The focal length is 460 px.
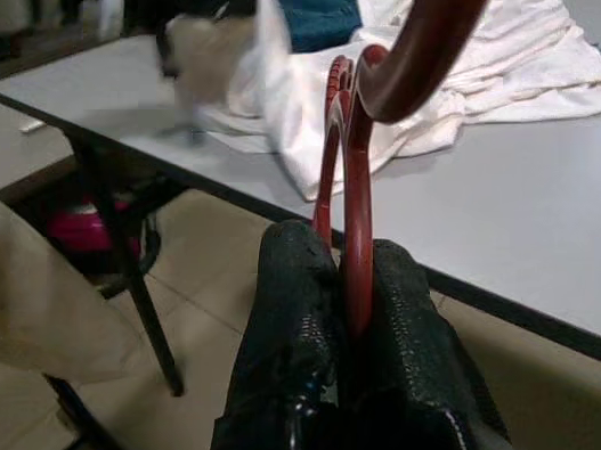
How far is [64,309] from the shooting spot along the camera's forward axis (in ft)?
1.734

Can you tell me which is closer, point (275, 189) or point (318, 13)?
point (275, 189)

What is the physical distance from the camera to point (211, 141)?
1.327 ft

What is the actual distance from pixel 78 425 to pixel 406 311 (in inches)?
37.79

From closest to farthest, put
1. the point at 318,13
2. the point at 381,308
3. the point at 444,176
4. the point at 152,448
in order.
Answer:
1. the point at 381,308
2. the point at 444,176
3. the point at 318,13
4. the point at 152,448

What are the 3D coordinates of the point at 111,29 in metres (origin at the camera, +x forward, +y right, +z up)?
(0.301, -0.125, 0.129)

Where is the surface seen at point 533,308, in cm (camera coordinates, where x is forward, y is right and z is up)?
(23.3, 11.7, -4.2)

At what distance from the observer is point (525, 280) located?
0.247 meters

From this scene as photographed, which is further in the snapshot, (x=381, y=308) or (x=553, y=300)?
(x=553, y=300)

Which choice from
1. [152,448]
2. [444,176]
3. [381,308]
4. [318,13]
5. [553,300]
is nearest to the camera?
[381,308]

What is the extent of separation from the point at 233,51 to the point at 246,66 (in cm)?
1.5

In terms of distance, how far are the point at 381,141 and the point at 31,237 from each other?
39.8cm

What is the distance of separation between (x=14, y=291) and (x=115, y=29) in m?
0.321

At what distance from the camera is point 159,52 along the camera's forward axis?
13.53 inches

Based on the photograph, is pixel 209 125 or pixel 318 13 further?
pixel 318 13

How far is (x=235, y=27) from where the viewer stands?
34.5cm

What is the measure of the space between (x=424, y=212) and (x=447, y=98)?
0.121 meters

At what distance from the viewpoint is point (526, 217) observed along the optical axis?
28.9 cm

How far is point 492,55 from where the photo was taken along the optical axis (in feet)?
1.403

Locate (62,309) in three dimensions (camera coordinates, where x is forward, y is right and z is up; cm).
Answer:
(52.6, -27.1, -9.6)

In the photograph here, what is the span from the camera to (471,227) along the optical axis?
0.940ft

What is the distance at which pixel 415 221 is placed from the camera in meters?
0.298

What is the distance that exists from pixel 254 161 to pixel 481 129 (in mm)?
190
